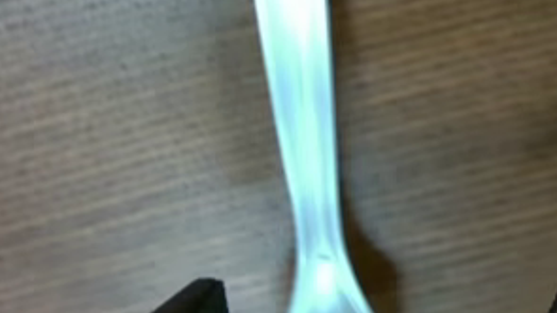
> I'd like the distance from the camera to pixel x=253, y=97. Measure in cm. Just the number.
11.2
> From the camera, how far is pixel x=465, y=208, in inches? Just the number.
4.7
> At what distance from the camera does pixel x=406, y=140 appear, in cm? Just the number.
11.3
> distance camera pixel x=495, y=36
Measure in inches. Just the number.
4.0
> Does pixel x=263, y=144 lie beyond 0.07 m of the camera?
yes
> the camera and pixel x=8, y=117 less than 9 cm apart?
no
